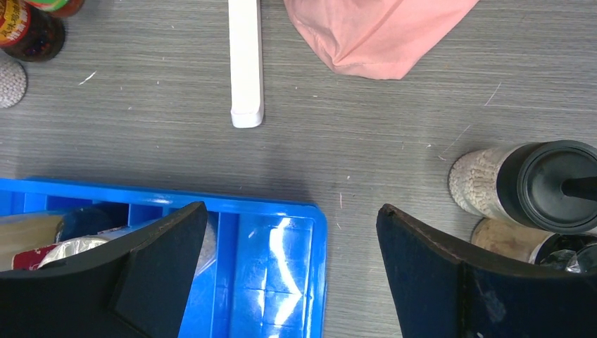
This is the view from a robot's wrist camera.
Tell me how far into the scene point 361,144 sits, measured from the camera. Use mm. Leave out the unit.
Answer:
314
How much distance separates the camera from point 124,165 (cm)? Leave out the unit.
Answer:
33.5
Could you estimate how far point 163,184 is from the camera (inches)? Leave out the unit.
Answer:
13.0
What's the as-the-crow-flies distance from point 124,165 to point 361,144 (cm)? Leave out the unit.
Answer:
25.9
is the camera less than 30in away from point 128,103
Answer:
Yes
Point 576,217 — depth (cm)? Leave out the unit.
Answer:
19.4
